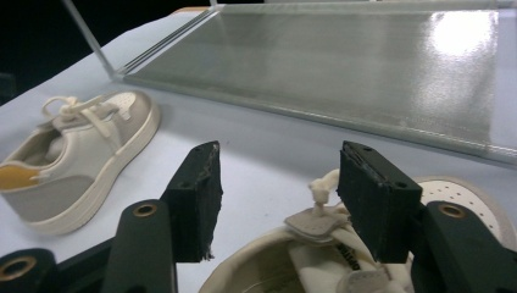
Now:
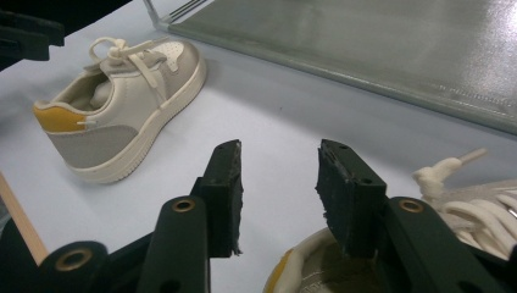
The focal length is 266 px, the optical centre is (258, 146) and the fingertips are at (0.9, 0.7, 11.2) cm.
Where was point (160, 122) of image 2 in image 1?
[116, 168]
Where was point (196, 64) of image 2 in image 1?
[149, 110]
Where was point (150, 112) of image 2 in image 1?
[105, 160]
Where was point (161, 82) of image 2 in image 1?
[114, 131]
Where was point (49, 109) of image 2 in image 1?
[2, 168]
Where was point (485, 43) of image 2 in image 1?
[425, 73]
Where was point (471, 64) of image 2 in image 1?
[415, 93]
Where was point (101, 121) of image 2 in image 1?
[56, 173]
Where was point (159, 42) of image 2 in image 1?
[110, 95]
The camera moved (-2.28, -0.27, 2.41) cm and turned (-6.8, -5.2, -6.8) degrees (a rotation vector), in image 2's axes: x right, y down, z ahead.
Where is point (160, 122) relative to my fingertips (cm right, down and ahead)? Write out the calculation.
Match in image 1: (116, 168)
Lens distortion: small
Without the rotation = (116, 168) rotated by (6.8, 5.2, 6.8) degrees = (146, 121)
Shift in x = 146 − 160 = -14 px
Pixels from centre = 146 − 258 = -112 px
Depth = (focal length × move right − pixels from centre × move ahead) ÷ shift = (266 × (-2.28) − (-112) × 2.41) ÷ (-14) = (-606.48 − (-269.92)) ÷ (-14) = -336.56 ÷ (-14) = 24.0 cm
Right of the camera = (x − centre x) × depth ÷ focal length = (160 − 258) × 24.0 ÷ 266 = -8.8 cm
Down from the camera = (y − centre y) × depth ÷ focal length = (122 − 146) × 24.0 ÷ 266 = -2.2 cm
Offset = (right, down, depth) − fingertips = (-8.8, -2.2, 24.0) − (0.9, 0.7, 11.2) = (-9.7, -2.9, 12.8) cm
Would closing now pinch that exact spot? no
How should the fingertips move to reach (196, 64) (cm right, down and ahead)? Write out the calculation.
Match in image 1: (149, 110)
Lens distortion: small, but the parallax is too slight for a reliable depth
Estimated depth ≈ 25.4 cm
Right of the camera = (x − centre x) × depth ÷ focal length = (196 − 258) × 25.4 ÷ 266 = -5.9 cm
Down from the camera = (y − centre y) × depth ÷ focal length = (64 − 146) × 25.4 ÷ 266 = -7.8 cm
Offset = (right, down, depth) − fingertips = (-5.9, -7.8, 25.4) − (0.9, 0.7, 11.2) = (-6.8, -8.5, 14.2) cm
Would closing now pinch that exact spot? no
